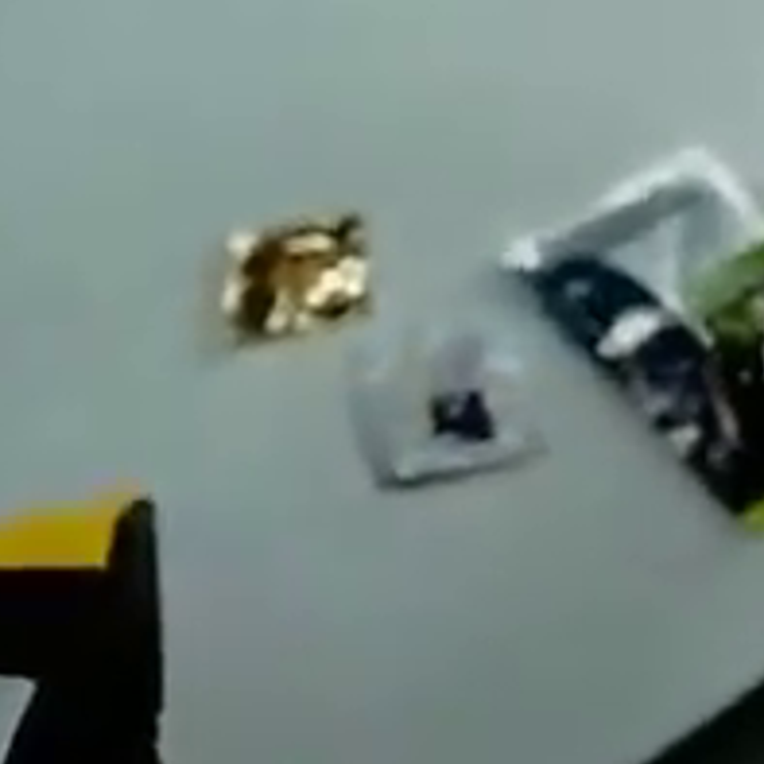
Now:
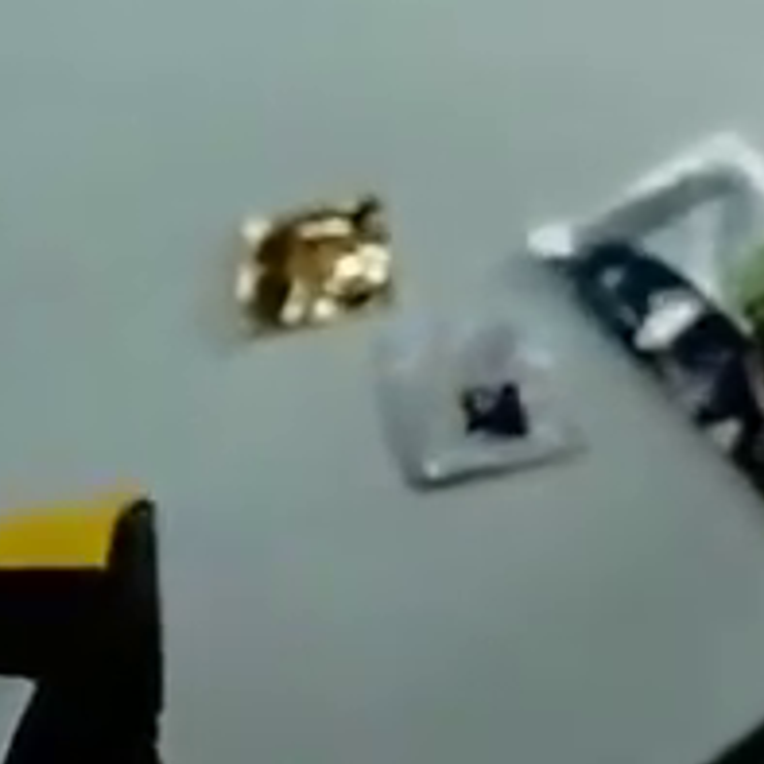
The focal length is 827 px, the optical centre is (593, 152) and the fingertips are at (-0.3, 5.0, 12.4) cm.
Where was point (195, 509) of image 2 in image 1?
[191, 510]
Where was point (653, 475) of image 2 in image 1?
[613, 477]
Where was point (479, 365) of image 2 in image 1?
[447, 373]
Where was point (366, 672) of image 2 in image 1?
[337, 663]
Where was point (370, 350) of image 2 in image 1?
[345, 360]
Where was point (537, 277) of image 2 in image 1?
[506, 288]
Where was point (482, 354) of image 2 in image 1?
[451, 363]
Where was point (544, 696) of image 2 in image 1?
[504, 687]
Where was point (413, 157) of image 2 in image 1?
[393, 173]
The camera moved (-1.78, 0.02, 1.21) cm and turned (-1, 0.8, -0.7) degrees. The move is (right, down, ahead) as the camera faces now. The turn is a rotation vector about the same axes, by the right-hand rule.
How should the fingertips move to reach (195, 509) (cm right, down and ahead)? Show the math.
In image 1: (191, 510)
Lens distortion: too large to triangulate
Estimated depth ~ 23.7 cm
Right of the camera ~ -13.5 cm
Down from the camera ~ 12.1 cm
From the fingertips = (right, down, depth) - fingertips = (-13.5, 12.1, 23.7) - (-0.3, 5.0, 12.4) = (-13.2, 7.1, 11.3) cm
Between the fingers? no
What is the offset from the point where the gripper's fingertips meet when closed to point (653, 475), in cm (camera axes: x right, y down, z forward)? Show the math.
In image 1: (613, 477)
Lens distortion: noticeable, but triangulation still works here
With the camera's turn undone = (613, 477) rotated by (1, -0.8, 0.7) degrees = (597, 461)
Parallax in x = 597 - 653 = -56 px
Pixels from centre = 597 - 593 = 4 px
Depth = (focal length * move right - pixels from centre * move ahead) / parallax = (827 * (-1.78) - 4 * 1.21) / (-56) = (-1472.06 - 4.84) / (-56) = -1476.9 / (-56) = 26.4 cm
Right of the camera ~ 2.0 cm
Down from the camera ~ 10.9 cm
From the fingertips = (right, down, depth) - fingertips = (2.0, 10.9, 26.4) - (-0.3, 5.0, 12.4) = (2.3, 5.9, 14.0) cm
Between the fingers? no
